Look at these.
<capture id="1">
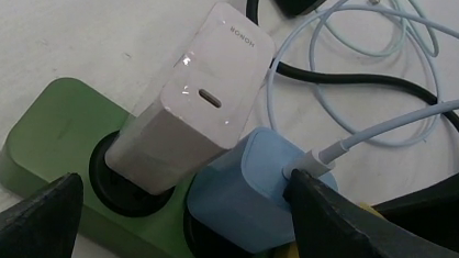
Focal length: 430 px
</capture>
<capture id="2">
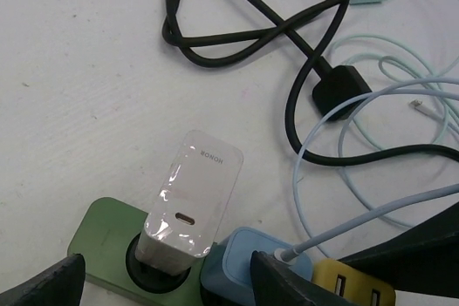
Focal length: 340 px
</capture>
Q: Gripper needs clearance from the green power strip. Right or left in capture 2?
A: Right.
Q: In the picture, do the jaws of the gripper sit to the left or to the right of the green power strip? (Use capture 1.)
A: Right.
